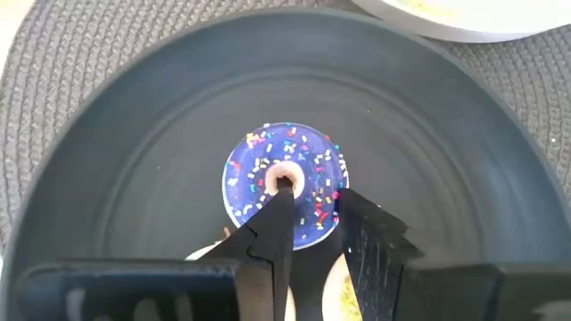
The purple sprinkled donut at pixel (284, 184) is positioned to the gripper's left.
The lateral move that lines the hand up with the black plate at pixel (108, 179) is 8.1 centimeters to the left.
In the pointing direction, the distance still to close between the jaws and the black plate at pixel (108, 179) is 0.9 centimeters.
